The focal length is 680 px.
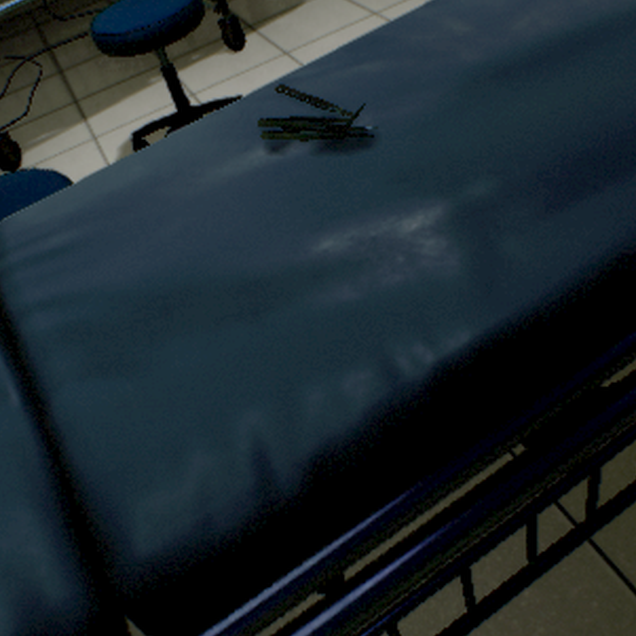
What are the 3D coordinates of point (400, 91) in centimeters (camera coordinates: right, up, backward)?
(13, 36, -108)

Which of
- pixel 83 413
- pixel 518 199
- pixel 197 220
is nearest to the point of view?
pixel 83 413

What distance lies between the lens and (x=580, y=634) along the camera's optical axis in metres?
1.22

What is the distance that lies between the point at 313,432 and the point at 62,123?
315cm

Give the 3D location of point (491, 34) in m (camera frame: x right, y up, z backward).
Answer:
(0.29, 0.47, -1.15)

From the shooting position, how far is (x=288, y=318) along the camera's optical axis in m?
0.77

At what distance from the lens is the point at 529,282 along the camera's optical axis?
2.33 ft

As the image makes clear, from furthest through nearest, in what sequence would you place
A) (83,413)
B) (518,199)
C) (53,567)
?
(518,199)
(83,413)
(53,567)

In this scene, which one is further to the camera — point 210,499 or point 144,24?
point 144,24

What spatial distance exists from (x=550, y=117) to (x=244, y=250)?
459mm

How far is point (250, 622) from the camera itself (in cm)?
64

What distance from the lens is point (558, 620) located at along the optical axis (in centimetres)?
125

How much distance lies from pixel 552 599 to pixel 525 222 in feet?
2.71

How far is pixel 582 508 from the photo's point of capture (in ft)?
4.54

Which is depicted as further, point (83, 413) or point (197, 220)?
point (197, 220)

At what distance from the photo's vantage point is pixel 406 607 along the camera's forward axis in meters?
0.81

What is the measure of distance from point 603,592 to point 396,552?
2.46ft

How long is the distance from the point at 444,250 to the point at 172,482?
402mm

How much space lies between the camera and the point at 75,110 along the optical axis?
3400 millimetres

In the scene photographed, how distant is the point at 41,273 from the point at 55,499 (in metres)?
0.38

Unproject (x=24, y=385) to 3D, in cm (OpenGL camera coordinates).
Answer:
(-36, -8, -82)

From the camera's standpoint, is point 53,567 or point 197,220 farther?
point 197,220

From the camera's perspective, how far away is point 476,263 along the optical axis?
2.49ft
